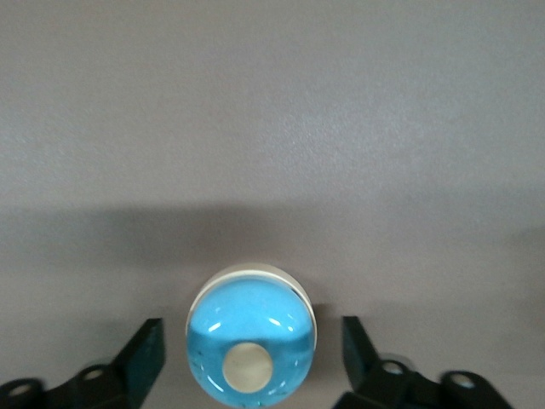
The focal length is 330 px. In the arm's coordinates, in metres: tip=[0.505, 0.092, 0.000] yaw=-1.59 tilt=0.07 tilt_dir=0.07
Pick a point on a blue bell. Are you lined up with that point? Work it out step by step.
Blue bell: pixel (250, 341)
Going straight down, the gripper lands at: (252, 325)
Gap right in the image ≈ 0.001 m
Gap up in the image ≈ 0.007 m (as if seen from straight overhead; perspective puts the point's pixel below the landing spot)
Image right, in the arm's axes = (cos(yaw), sin(yaw)) = (cos(-1.59), sin(-1.59)) = (-0.019, -1.000)
Image up, in the arm's axes = (-sin(yaw), cos(yaw)) = (1.000, -0.019)
Move = gap right × image right + gap up × image up = 0.001 × (-0.019, -1.000) + 0.007 × (1.000, -0.019) = (0.007, -0.001) m
New position = tip + move = (0.505, 0.092) + (0.007, -0.001) = (0.512, 0.091) m
Distance to move = √(0.007² + (-0.001)²) = 0.007 m
Lined up (within 0.02 m)? 0.007 < 0.02, so yes
